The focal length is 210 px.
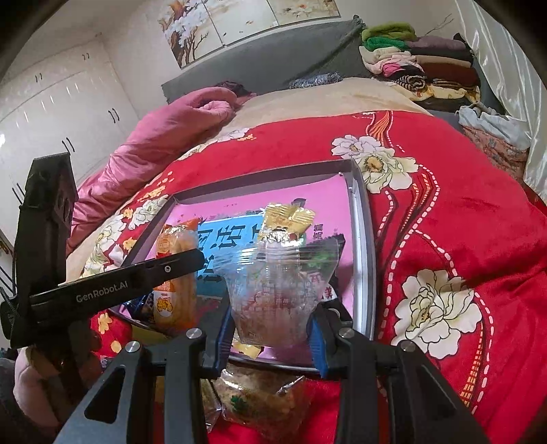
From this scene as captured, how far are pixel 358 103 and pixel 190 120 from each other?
2.092ft

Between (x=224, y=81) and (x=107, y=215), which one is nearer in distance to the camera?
(x=107, y=215)

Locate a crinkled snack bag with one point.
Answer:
[259,399]

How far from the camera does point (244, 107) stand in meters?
1.18

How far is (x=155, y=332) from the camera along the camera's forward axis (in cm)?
13.8

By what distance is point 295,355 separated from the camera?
11.6cm

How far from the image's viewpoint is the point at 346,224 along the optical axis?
19.5cm

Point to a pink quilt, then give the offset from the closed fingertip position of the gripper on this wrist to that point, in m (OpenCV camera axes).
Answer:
(164, 136), offset (-0.403, -0.422, 0.519)

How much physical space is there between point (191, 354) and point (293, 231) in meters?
0.11

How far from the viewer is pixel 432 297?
0.437ft

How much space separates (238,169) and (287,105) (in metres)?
0.63

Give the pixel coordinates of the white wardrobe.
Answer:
[50,113]

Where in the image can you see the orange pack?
(175, 301)

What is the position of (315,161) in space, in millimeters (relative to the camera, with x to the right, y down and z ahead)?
(71, -126, 319)

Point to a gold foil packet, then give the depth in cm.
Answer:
(285,221), 15.9 cm

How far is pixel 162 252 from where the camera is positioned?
16.7cm

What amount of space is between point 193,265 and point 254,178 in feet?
0.55

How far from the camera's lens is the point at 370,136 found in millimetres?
336

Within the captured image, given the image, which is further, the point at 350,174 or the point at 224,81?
the point at 224,81

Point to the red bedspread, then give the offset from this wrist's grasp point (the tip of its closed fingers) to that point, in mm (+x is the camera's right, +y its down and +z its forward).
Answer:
(444, 205), offset (162, -69, 16)

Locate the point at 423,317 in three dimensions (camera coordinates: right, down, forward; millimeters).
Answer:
(122, 63, 127)

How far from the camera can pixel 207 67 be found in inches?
60.36

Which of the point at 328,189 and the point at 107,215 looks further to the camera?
the point at 107,215
